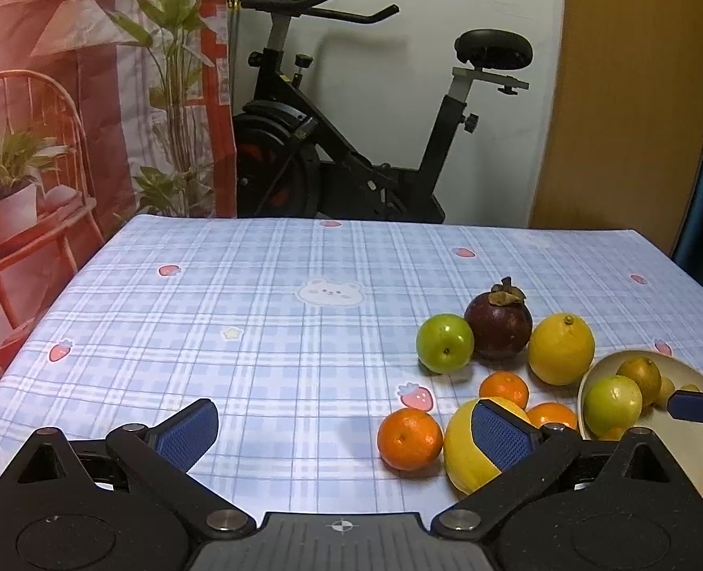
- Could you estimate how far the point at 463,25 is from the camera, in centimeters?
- 99.3 cm
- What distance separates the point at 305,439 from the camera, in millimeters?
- 234 mm
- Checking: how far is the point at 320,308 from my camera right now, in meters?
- 0.351 m
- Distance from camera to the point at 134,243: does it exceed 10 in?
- yes
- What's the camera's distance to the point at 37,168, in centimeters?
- 55.0 cm
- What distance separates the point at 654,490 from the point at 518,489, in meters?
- 0.030 m
